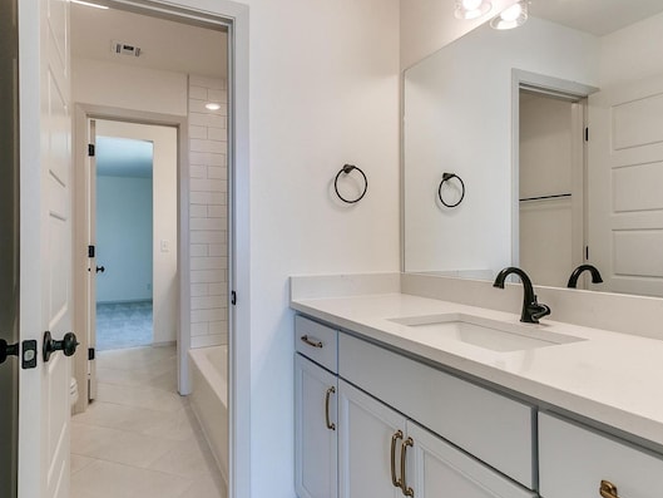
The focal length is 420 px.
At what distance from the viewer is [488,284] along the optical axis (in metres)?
1.59

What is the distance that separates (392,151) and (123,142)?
433 centimetres

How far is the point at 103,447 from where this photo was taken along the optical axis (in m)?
2.43

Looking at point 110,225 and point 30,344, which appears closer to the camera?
point 30,344

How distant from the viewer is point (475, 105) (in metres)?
1.75

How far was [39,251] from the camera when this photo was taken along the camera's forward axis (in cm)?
86

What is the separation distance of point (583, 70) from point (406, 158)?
0.88 m

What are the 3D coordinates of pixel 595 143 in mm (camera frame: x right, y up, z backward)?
(804, 320, -1248)

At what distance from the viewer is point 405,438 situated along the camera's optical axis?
3.71 ft

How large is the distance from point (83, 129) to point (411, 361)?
277 centimetres

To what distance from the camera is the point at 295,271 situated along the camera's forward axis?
184cm

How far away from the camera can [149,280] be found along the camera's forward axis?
849cm

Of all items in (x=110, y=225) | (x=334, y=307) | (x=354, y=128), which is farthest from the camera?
(x=110, y=225)

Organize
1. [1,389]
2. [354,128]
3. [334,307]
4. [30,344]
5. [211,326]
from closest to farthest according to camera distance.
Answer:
[30,344] < [1,389] < [334,307] < [354,128] < [211,326]

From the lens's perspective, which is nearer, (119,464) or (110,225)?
(119,464)

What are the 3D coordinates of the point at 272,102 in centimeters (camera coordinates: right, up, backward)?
(-25, 63, -178)

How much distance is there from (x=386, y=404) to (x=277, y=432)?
0.76m

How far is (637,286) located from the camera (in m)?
1.13

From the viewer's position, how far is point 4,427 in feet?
3.58

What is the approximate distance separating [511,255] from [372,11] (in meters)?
1.33

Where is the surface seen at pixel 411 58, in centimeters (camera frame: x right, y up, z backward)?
(39, 91, -198)

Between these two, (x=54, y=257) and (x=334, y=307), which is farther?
(x=334, y=307)

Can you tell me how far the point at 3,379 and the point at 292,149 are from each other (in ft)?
4.09
